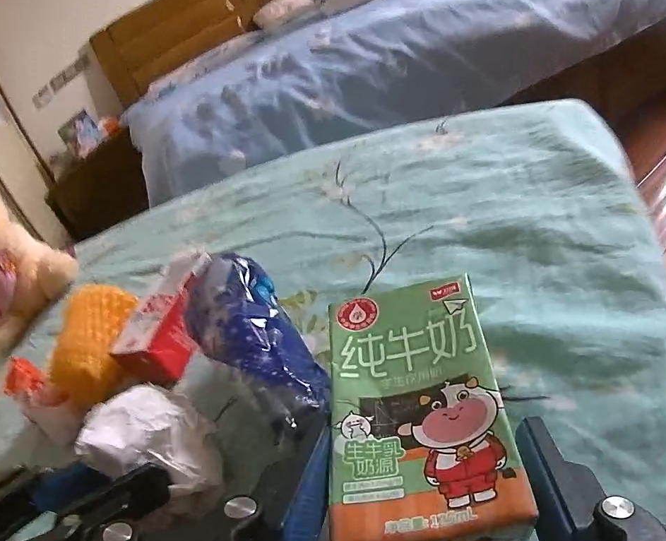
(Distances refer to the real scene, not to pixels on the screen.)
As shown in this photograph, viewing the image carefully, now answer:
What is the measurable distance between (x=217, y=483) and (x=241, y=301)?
8.0 centimetres

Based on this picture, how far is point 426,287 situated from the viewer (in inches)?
5.47

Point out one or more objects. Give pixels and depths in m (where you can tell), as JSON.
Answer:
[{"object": "green milk carton", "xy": [415, 378], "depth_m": 0.113}, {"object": "teddy bear", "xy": [3, 265]}]

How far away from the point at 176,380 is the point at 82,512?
12.6 centimetres

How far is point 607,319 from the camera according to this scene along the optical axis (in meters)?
0.15

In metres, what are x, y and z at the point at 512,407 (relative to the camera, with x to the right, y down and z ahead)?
(0.065, 0.051, 0.145)

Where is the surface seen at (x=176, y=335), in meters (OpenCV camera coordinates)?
(-0.098, 0.037, 0.255)

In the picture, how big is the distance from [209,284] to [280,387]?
0.226 feet

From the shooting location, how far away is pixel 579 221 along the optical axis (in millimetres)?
196

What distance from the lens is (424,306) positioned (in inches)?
5.23

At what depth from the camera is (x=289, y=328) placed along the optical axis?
7.50 inches

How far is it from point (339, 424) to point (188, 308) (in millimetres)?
125

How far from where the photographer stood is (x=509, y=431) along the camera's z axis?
0.09 meters

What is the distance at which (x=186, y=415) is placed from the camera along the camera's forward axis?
17.3 cm

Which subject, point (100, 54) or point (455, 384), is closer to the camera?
point (455, 384)

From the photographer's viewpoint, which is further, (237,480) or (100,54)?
(100,54)

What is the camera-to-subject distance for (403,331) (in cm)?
12.8

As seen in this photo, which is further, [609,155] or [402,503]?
[609,155]
